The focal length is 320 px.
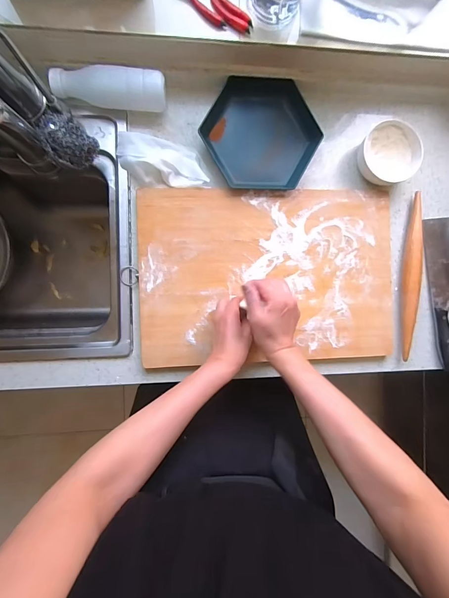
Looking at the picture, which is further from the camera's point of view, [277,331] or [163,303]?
[163,303]

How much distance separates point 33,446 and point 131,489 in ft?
4.381

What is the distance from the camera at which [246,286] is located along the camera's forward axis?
460 millimetres

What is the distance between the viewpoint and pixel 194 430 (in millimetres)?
494

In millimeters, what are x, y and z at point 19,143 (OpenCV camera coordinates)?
(-289, -219, 452)

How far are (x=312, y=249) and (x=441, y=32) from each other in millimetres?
414

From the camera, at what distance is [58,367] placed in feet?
1.834

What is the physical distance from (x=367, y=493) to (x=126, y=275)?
0.469m

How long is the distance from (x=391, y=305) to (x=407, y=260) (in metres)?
0.089

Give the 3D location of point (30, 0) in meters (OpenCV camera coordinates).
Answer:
(-0.279, -0.430, 0.461)

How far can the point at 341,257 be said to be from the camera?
59.1cm

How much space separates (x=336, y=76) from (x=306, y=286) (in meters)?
0.380

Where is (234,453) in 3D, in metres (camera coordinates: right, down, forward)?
(0.016, 0.238, 0.492)

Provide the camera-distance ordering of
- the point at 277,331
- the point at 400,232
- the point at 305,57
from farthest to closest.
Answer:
the point at 400,232, the point at 305,57, the point at 277,331

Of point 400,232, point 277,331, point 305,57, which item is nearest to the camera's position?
point 277,331

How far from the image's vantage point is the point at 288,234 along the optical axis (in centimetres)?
58.2

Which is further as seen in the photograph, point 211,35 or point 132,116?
point 132,116

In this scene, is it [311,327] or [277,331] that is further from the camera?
[311,327]

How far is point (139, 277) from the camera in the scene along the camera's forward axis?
0.554 meters

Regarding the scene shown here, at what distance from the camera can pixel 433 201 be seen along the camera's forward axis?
2.080 ft

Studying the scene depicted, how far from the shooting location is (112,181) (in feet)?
1.876

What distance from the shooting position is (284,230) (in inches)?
22.83

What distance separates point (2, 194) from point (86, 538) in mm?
702
